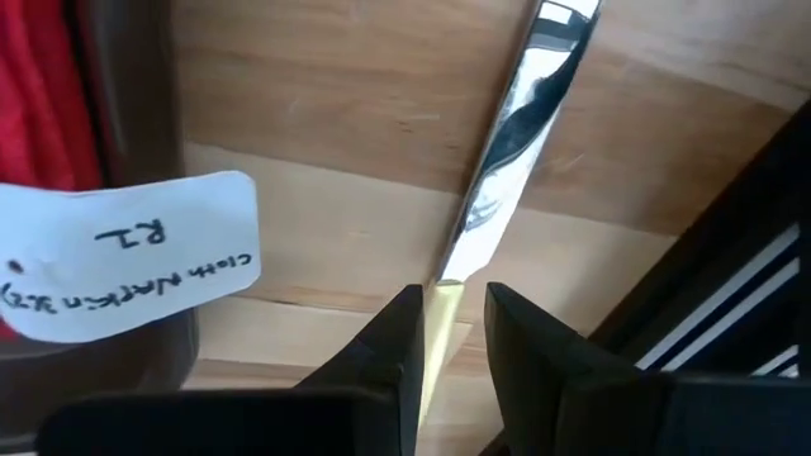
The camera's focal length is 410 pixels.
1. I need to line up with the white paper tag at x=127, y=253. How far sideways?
Left: 6.3 cm.
